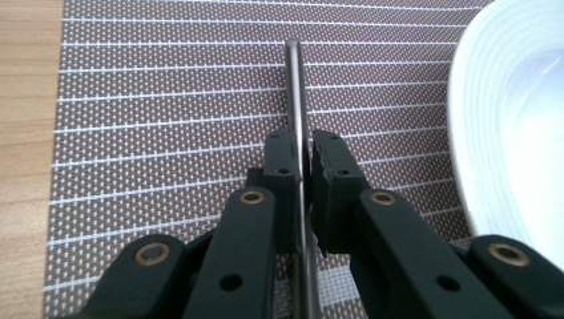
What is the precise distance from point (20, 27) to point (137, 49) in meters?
0.044

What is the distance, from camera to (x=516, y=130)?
138 mm

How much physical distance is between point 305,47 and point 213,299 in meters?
0.123

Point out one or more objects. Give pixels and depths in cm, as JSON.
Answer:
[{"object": "metal utensil", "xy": [295, 85], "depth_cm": 11.1}, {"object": "striped placemat", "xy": [165, 100], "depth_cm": 11.4}, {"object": "white plate", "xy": [519, 120], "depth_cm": 13.9}]

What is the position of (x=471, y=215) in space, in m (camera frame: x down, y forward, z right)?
(0.016, 0.080, 0.053)

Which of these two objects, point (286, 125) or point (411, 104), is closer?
point (286, 125)

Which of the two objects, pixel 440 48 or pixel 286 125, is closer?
pixel 286 125

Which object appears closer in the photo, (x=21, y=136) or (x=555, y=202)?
(x=21, y=136)

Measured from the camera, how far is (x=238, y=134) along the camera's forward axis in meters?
0.116

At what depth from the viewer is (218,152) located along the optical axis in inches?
4.38

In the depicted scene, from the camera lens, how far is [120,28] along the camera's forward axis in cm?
12.2

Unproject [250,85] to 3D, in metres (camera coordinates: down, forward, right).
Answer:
(-0.032, 0.125, -0.014)

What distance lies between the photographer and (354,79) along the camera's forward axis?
13.9cm

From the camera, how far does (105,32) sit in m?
0.120

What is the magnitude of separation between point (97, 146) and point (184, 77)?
4.3cm

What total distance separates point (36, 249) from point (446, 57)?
0.651 ft

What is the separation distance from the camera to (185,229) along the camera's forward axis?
0.099 meters

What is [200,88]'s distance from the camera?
120mm
